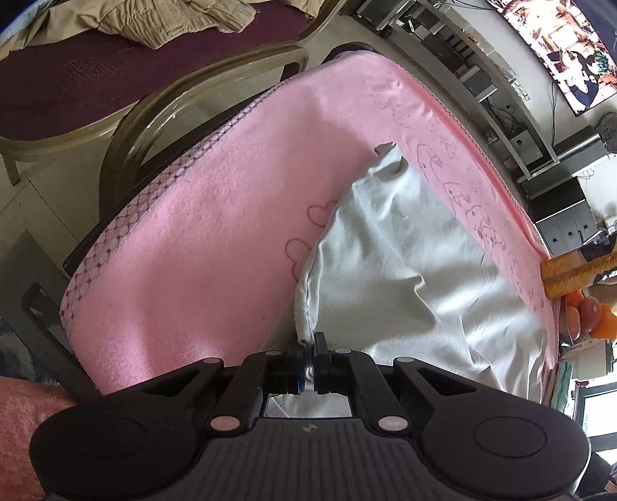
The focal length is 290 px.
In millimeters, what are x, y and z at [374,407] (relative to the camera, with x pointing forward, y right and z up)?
(66, 16, -34)

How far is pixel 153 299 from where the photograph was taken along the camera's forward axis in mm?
131

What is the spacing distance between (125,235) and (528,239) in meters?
0.656

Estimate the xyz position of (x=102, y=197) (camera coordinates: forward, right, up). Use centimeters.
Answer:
(17.7, -16.3, 5.8)

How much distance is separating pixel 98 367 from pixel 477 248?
1.136 ft

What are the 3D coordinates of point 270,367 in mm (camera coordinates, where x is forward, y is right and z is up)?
(99, -14, -34)

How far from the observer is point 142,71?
12.1 centimetres

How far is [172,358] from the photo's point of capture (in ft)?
0.414

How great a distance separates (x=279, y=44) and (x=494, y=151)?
7.549 ft

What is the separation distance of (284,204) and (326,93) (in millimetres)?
163

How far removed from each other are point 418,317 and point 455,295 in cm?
7.5

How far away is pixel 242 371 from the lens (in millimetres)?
86

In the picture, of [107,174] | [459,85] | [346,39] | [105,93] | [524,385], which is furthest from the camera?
[459,85]

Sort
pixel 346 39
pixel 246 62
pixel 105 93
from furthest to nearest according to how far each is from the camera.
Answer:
pixel 346 39 > pixel 246 62 > pixel 105 93

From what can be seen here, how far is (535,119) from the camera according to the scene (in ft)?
4.751

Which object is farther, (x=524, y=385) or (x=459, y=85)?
(x=459, y=85)

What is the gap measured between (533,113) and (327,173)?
7.687 ft

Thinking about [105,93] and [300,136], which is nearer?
[105,93]

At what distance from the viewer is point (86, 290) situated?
109 mm

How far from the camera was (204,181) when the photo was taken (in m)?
0.166

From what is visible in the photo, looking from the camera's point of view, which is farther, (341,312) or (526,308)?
(526,308)

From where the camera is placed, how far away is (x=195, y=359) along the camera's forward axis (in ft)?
0.435

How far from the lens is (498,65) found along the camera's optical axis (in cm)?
130.3
